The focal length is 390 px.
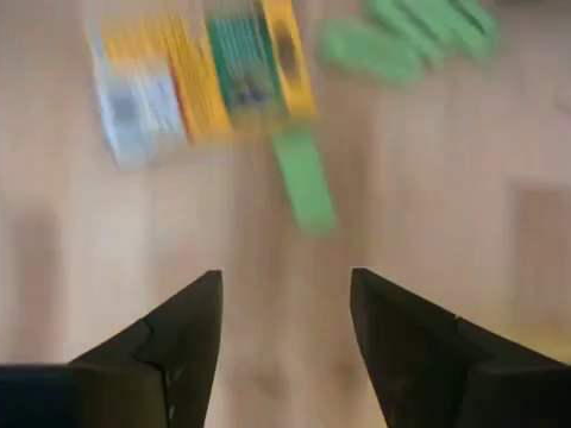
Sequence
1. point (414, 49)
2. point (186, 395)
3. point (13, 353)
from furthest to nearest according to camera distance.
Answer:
point (414, 49), point (13, 353), point (186, 395)

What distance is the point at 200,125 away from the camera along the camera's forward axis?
8.67 inches

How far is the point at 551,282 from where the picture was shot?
254 mm

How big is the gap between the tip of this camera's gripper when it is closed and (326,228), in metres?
0.125

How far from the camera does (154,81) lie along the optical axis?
0.217m

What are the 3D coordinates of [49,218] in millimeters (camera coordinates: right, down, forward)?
(-133, 2, 206)

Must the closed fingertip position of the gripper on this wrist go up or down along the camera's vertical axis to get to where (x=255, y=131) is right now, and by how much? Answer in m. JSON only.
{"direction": "up", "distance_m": 0.069}

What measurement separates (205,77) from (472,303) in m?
0.212

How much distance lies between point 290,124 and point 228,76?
0.045 meters

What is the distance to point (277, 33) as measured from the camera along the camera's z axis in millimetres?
227

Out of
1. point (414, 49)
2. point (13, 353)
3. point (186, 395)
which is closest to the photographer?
point (186, 395)

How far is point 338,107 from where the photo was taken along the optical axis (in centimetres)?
23.5

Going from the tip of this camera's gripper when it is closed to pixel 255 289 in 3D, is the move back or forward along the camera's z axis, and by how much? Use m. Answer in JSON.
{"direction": "forward", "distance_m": 0.114}

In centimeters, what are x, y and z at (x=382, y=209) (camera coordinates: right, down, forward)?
(5.8, -0.3, 23.8)

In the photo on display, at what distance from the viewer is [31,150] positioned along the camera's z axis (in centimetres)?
20.5

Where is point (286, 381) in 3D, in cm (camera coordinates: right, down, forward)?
(0.0, 9.8, 22.5)

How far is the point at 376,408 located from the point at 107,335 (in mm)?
164

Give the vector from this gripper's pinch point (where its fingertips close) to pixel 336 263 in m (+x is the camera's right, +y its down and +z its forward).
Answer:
(0.028, 0.009, 0.123)

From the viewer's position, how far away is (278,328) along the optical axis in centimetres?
22.6

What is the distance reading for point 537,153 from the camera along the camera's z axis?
0.838ft

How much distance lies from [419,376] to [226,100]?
0.188 m

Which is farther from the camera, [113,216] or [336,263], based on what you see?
[336,263]

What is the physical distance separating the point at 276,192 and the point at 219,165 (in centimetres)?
3.7

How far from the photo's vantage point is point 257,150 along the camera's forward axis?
22.6 cm

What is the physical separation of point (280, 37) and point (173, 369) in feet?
0.695

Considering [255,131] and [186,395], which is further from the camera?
[255,131]
